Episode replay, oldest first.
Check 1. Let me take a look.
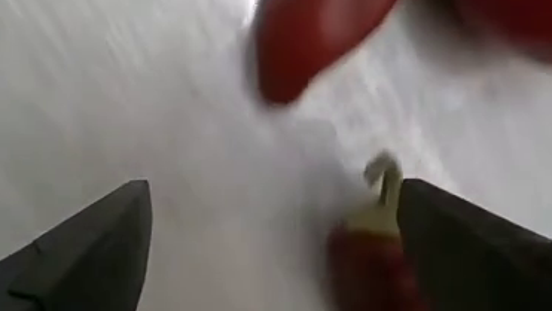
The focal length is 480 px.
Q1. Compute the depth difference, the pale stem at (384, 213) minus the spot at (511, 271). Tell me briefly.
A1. by 0.080 meters

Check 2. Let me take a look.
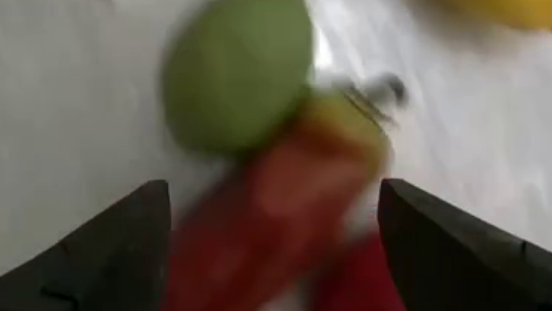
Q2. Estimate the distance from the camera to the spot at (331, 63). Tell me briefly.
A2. Estimated at 0.181 meters.

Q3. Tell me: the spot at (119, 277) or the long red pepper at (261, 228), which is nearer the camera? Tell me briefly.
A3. The spot at (119, 277) is closest.

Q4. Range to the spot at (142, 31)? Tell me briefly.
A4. It's roughly 0.174 meters from the lens.

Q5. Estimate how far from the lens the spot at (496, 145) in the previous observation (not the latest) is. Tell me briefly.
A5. Looks like 0.174 meters.

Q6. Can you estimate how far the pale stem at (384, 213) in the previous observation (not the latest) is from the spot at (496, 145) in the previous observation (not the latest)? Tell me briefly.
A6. Close to 0.053 meters.

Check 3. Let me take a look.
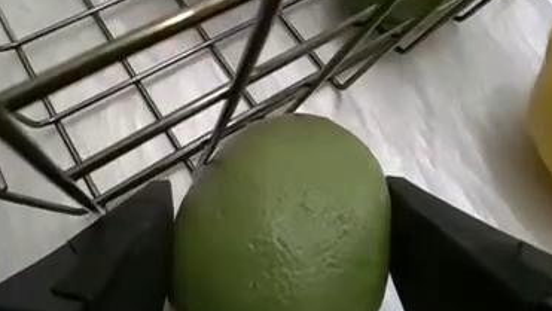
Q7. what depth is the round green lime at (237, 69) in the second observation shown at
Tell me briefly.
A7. The depth is 0.137 meters.

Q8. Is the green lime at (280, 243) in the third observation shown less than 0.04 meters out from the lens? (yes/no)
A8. No.

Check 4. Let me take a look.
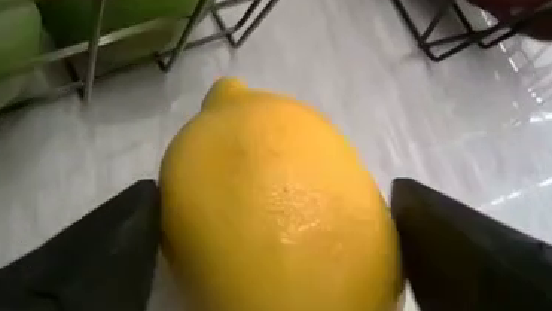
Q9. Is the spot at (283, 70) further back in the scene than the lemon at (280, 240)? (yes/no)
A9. Yes.

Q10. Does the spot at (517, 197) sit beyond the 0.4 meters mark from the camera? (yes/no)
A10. No.

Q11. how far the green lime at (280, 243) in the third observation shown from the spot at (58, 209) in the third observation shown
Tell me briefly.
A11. It comes to 0.057 meters.

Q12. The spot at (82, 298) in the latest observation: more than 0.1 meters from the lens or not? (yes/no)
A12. No.

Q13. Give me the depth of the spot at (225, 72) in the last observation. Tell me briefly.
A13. Roughly 0.156 meters.

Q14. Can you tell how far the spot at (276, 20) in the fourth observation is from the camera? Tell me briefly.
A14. Maybe 0.170 meters.

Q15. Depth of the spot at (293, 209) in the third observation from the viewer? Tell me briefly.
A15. Somewhere near 0.089 meters.

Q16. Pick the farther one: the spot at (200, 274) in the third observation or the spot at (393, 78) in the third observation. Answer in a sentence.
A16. The spot at (393, 78) in the third observation lies farther out.

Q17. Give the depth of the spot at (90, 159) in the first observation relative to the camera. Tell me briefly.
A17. It's about 0.146 meters away.

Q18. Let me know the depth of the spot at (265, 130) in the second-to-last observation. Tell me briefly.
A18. I'd estimate 0.100 meters.

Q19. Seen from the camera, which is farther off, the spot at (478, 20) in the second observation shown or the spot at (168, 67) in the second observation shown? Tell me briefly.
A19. the spot at (478, 20) in the second observation shown

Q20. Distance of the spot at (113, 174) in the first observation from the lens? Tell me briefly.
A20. Its depth is about 0.148 meters.

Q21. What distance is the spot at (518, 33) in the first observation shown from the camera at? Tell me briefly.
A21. 0.142 meters from the camera.

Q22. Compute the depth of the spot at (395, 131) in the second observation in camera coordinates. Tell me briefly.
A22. Maybe 0.185 meters.

